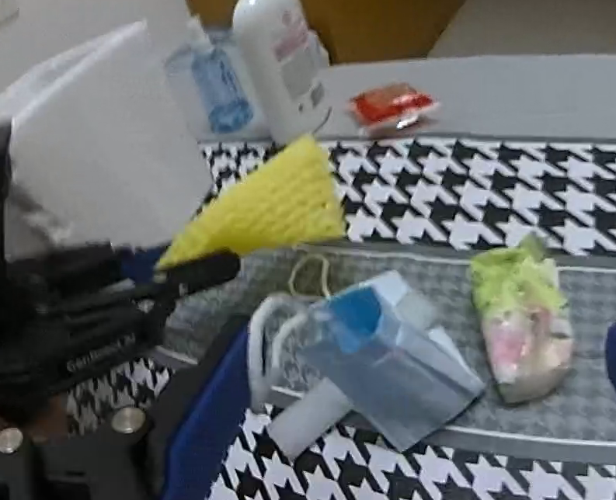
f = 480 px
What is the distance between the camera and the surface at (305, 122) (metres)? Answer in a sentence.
The surface at (305, 122) lies at roughly 0.43 metres from the camera.
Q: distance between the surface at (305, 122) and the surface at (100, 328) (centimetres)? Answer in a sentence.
The vector from the surface at (305, 122) to the surface at (100, 328) has a length of 30 centimetres.
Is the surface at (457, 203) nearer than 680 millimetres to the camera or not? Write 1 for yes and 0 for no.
1
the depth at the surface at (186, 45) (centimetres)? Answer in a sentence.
The surface at (186, 45) lies at roughly 168 centimetres from the camera.
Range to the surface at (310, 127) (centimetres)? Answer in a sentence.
The distance from the camera to the surface at (310, 127) is 44 centimetres.
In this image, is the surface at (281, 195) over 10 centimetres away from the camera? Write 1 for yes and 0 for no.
1
